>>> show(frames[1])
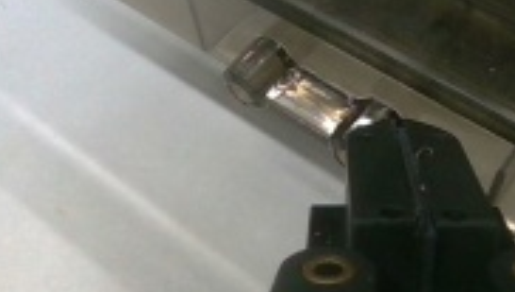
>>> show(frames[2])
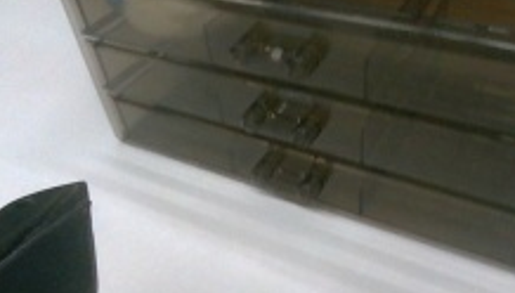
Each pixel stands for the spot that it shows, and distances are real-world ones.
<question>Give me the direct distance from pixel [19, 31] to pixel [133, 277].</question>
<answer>Approximately 0.281 metres.</answer>
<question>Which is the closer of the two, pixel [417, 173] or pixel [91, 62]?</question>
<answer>Pixel [417, 173].</answer>
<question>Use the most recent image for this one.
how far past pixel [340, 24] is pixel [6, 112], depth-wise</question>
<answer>Approximately 0.164 metres.</answer>
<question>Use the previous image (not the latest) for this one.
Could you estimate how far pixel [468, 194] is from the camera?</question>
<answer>Approximately 0.080 metres.</answer>
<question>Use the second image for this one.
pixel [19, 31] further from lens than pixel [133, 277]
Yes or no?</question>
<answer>Yes.</answer>
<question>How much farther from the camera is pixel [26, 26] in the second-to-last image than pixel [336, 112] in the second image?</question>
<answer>0.040 metres.</answer>
